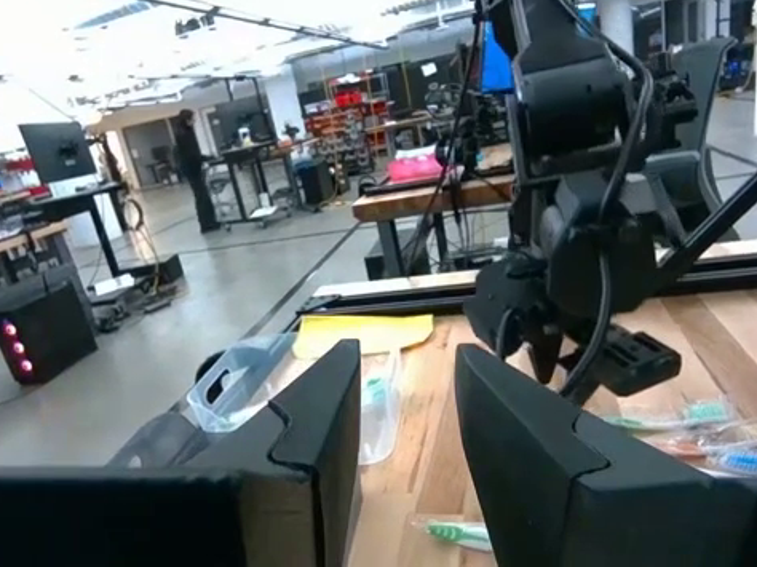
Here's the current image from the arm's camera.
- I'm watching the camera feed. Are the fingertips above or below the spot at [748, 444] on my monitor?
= above
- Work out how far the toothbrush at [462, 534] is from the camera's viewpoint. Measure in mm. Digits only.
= 384
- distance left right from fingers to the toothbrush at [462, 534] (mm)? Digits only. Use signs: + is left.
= -62
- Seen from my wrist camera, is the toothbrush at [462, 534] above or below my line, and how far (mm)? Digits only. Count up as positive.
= -251
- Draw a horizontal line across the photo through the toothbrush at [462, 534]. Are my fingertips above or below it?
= above
